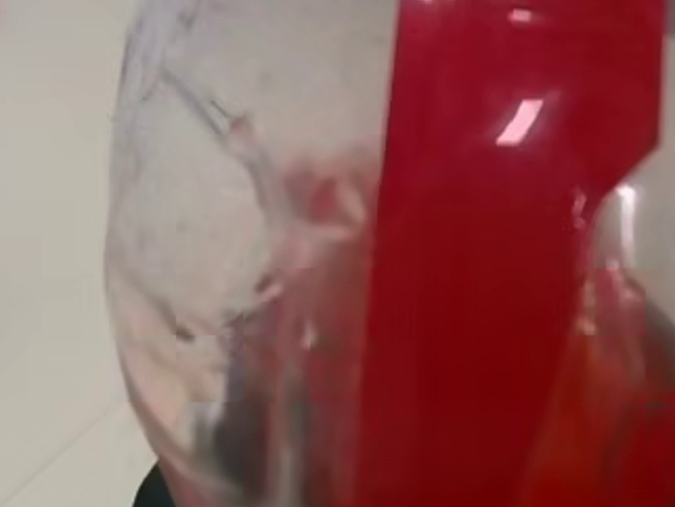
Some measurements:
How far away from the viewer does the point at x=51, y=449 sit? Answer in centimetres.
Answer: 28.6 cm
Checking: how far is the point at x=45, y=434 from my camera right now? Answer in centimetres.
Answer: 29.1 cm
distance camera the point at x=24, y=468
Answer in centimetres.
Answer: 28.0 cm
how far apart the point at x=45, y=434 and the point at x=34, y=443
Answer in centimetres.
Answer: 0.5 cm
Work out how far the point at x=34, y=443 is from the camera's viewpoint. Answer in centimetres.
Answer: 28.8 cm
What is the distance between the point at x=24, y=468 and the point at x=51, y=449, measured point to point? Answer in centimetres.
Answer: 1.0 cm
